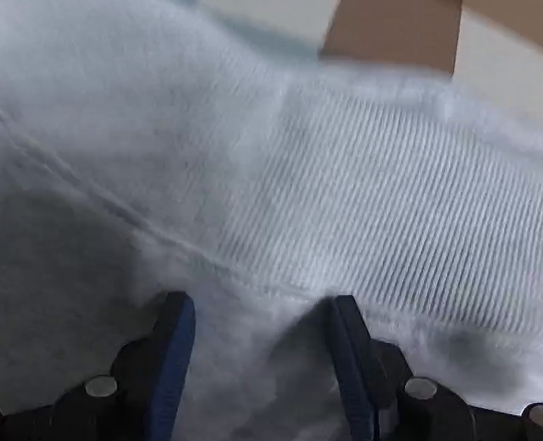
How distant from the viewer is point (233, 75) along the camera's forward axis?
0.509 feet

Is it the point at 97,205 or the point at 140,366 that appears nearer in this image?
the point at 140,366

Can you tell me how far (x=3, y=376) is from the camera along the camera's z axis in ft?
0.392

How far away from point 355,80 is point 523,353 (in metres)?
0.119

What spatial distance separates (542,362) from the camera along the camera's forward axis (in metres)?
0.125

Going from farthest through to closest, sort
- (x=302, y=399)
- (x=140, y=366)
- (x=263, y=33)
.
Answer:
(x=263, y=33) → (x=302, y=399) → (x=140, y=366)

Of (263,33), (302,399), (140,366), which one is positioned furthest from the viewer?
(263,33)

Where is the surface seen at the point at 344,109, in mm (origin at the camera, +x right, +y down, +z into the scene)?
(27, -40, 151)

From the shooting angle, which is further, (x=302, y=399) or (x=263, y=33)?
(x=263, y=33)

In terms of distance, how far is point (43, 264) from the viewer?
0.435 ft

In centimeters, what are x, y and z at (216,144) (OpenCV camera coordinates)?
(-1.9, -2.6, 14.6)

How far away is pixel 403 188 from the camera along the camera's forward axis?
142 millimetres

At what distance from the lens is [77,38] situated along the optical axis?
0.158 meters

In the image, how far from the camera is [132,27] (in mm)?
161

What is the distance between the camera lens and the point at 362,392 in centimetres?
8.6

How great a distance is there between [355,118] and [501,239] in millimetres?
69

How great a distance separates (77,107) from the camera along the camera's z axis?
148 mm

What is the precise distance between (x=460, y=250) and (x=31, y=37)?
0.197m

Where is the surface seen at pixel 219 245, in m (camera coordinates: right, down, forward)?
(-0.016, 0.008, 0.135)

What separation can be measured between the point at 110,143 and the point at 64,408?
0.325 ft

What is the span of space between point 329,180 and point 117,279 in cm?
7.8

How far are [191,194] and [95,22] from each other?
9.5cm

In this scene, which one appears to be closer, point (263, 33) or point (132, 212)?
point (132, 212)
